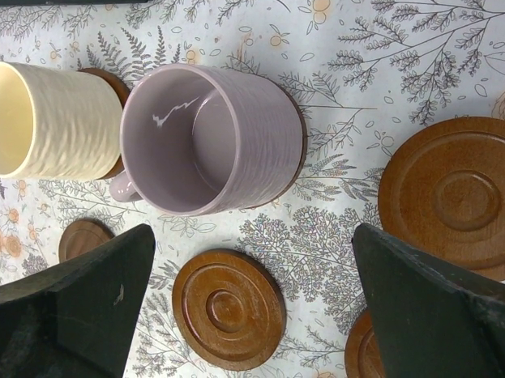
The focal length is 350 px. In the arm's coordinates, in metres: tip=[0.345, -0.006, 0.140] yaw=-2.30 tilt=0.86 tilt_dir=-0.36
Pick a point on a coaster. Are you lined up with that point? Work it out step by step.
Coaster: at (229, 307)
Spot straight below the gripper: (323, 195)
Gap right in the image ≈ -0.082 m
Gap up in the image ≈ -0.103 m
Image right, in the arm's axes = (cos(yaw), sin(yaw)) = (cos(-2.30), sin(-2.30)) = (-0.666, -0.746)
Image up, in the arm's axes = (-sin(yaw), cos(yaw)) = (0.746, -0.666)
Move = gap right × image right + gap up × image up = -0.082 × (-0.666, -0.746) + (-0.103) × (0.746, -0.666) = (-0.022, 0.130) m
Target = tip + move = (0.345, -0.006) + (-0.022, 0.130) = (0.323, 0.124) m
Length of the move = √((-0.022)² + 0.130²) = 0.132 m
Lined up (within 0.02 m)? 0.132 ≥ 0.02, so no
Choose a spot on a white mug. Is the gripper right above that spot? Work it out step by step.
White mug: at (43, 112)
Spot straight below the gripper: (323, 195)
Gap right in the image ≈ -0.185 m
Gap up in the image ≈ 0.064 m
Image right, in the arm's axes = (cos(yaw), sin(yaw)) = (cos(-2.30), sin(-2.30)) = (-0.666, -0.746)
Image up, in the arm's axes = (-sin(yaw), cos(yaw)) = (0.746, -0.666)
Move = gap right × image right + gap up × image up = -0.185 × (-0.666, -0.746) + 0.064 × (0.746, -0.666) = (0.171, 0.095) m
Target = tip + move = (0.345, -0.006) + (0.171, 0.095) = (0.516, 0.089) m
Length of the move = √(0.171² + 0.095²) = 0.196 m
Lined up (within 0.02 m)? 0.196 ≥ 0.02, so no
